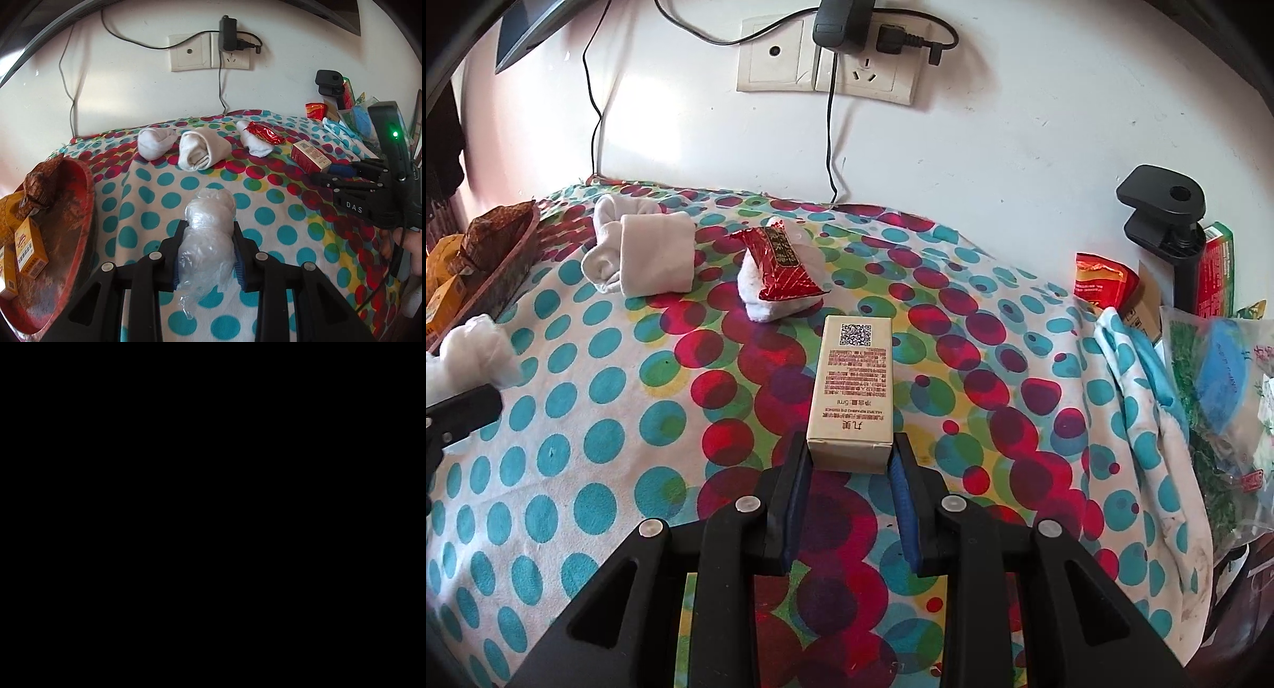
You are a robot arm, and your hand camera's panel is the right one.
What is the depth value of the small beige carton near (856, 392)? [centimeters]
Looks like 11.5 cm.
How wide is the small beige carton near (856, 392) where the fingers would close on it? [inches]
Roughly 1.1 in.
